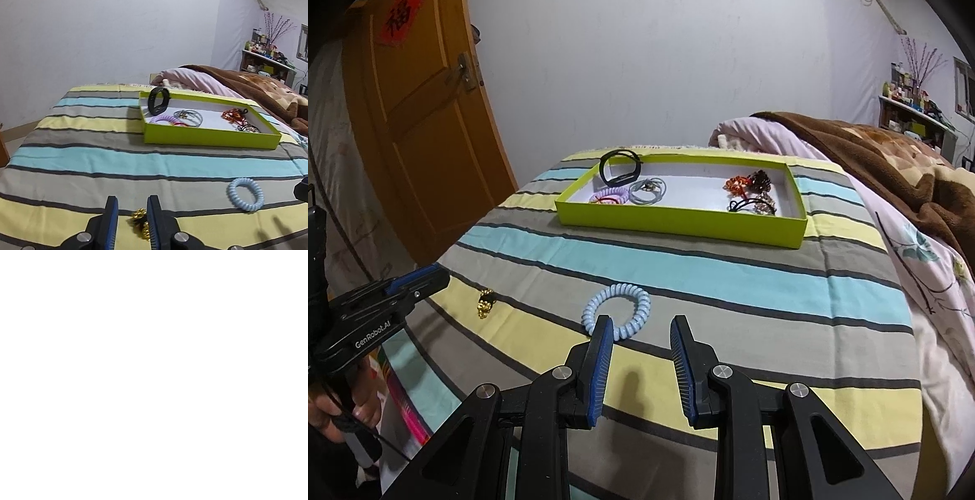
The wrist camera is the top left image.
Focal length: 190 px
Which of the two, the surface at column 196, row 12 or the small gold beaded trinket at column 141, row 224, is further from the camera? The surface at column 196, row 12.
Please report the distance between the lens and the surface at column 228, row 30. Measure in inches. 74.9 inches.
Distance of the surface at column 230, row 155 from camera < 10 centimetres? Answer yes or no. No.
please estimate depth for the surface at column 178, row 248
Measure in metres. 0.067 metres.
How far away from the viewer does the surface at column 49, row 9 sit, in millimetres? 876 millimetres.
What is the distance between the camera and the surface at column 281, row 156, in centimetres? 30.6 centimetres.
